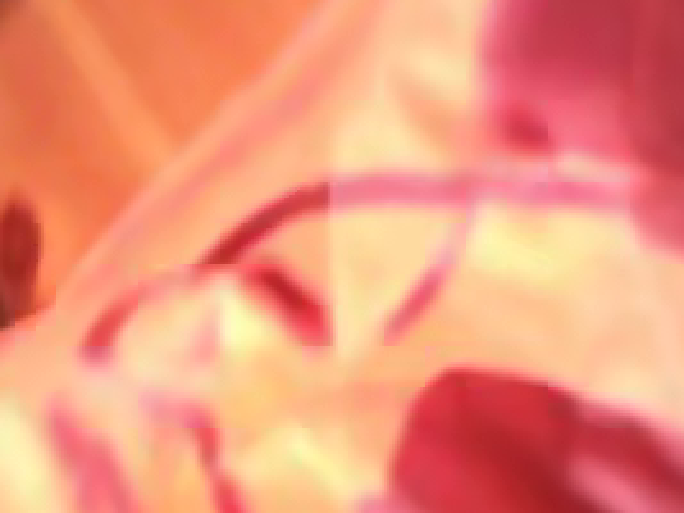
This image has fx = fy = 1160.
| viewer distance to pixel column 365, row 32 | 7 inches |
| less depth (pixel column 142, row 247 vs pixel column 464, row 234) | pixel column 464, row 234 |
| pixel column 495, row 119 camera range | 6 inches |
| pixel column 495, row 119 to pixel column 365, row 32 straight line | 1 inch |
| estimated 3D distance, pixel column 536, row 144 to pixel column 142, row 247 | 3 inches |
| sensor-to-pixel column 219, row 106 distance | 8 inches |
